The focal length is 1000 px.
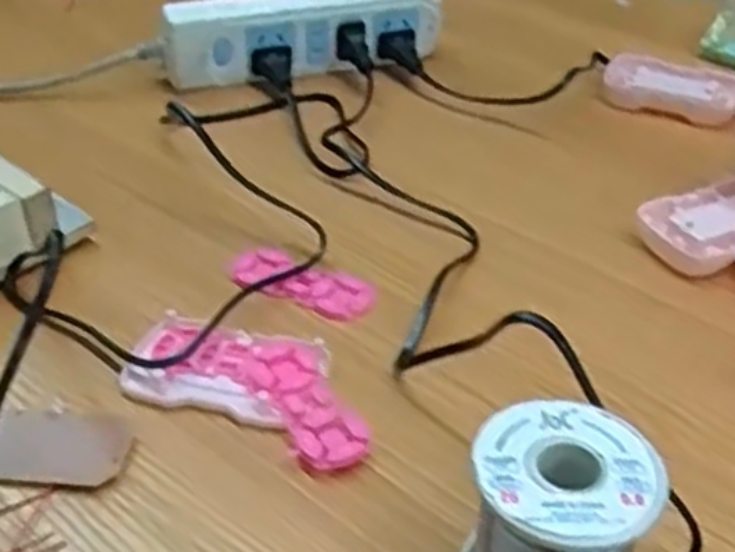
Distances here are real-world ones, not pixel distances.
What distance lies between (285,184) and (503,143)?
14.5 cm

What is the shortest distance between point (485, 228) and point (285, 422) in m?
0.184

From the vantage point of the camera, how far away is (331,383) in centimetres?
43.8

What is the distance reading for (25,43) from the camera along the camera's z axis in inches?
30.96

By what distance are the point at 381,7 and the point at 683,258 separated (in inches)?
11.59

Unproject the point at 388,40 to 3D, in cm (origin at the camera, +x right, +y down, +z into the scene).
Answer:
(1.5, -16.4, 69.8)

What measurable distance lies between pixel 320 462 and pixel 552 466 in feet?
0.362

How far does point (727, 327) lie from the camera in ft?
1.604

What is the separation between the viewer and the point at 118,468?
405 millimetres

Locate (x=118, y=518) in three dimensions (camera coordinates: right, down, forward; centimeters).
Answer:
(-9.6, 9.4, 38.6)

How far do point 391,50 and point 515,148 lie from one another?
135mm

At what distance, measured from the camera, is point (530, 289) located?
50.3 centimetres

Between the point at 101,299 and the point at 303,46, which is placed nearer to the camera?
the point at 101,299

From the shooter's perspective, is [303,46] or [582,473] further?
[303,46]

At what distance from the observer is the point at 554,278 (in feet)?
1.687

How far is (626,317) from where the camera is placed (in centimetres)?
49.5

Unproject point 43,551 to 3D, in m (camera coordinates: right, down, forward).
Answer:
(-0.121, 0.103, 0.374)

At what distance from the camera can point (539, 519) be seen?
31.0 centimetres

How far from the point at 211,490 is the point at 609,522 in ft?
0.550

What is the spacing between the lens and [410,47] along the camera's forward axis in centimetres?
69.7

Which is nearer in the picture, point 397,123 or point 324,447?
point 324,447

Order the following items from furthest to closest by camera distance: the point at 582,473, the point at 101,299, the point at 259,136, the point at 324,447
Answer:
the point at 259,136 > the point at 101,299 > the point at 324,447 > the point at 582,473

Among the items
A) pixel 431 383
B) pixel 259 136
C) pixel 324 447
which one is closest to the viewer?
pixel 324 447
